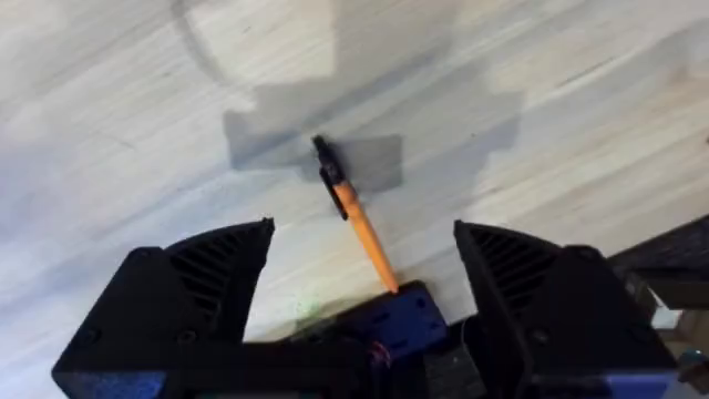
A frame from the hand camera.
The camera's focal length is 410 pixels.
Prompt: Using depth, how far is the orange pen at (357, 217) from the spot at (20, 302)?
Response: 25.0 cm

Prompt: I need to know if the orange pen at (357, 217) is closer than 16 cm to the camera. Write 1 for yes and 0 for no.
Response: 0

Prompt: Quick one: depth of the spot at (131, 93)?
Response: 23.1 cm

